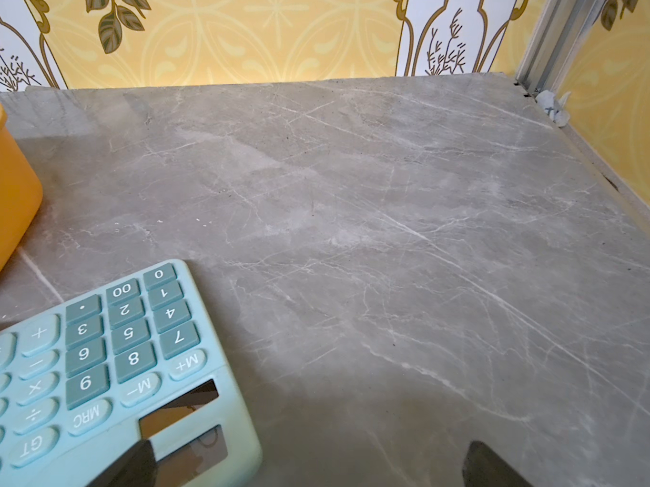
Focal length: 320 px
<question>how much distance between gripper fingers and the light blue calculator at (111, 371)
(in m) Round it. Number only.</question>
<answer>0.11</answer>
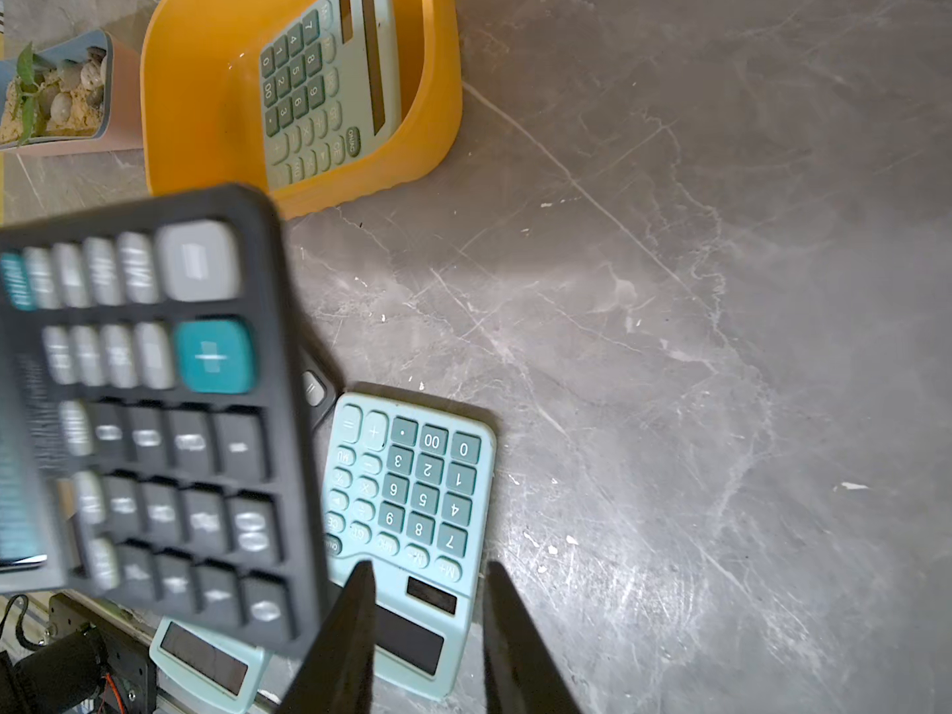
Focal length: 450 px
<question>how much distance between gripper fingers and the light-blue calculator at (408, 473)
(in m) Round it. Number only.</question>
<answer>0.19</answer>
